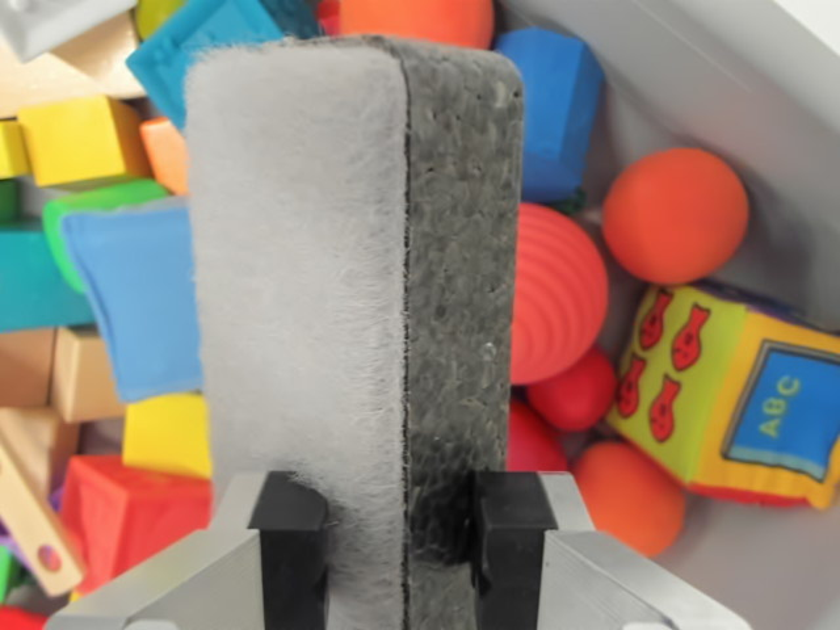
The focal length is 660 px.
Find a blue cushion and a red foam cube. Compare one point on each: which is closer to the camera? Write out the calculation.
Blue cushion: pixel (133, 256), depth ≈ 26.3 cm
Red foam cube: pixel (124, 515), depth ≈ 29.2 cm
Compare the depths: 26.3 < 29.2
Closer: blue cushion
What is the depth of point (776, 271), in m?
0.328
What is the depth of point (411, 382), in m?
0.123
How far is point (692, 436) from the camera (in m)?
0.274
